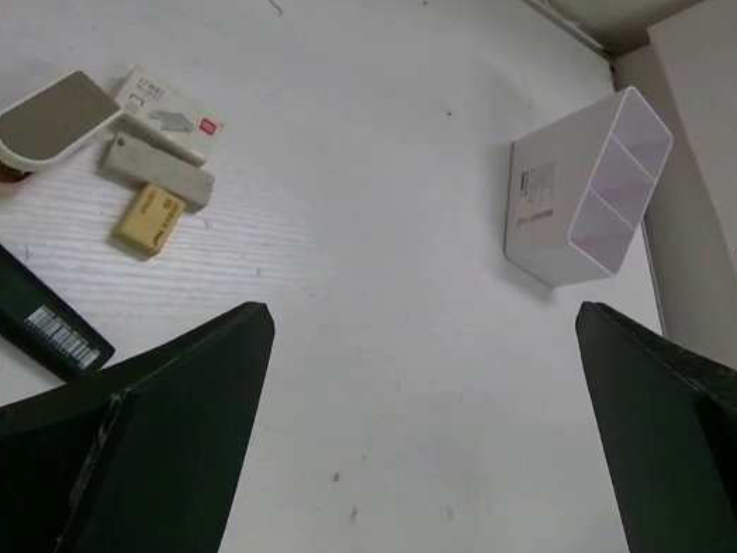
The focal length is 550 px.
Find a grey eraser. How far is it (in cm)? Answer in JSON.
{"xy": [132, 161], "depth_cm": 28.3}
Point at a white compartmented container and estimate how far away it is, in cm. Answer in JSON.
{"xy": [585, 173], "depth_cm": 49.3}
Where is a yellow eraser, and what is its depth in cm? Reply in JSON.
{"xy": [145, 230], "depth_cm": 27.9}
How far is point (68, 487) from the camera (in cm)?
7.0
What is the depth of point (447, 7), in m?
0.555
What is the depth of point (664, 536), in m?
0.092
